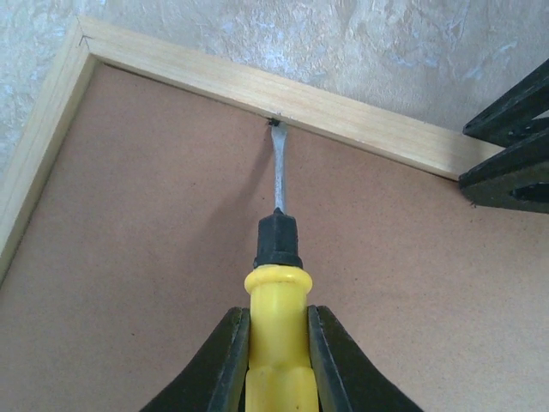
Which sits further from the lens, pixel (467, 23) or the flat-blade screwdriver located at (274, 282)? pixel (467, 23)
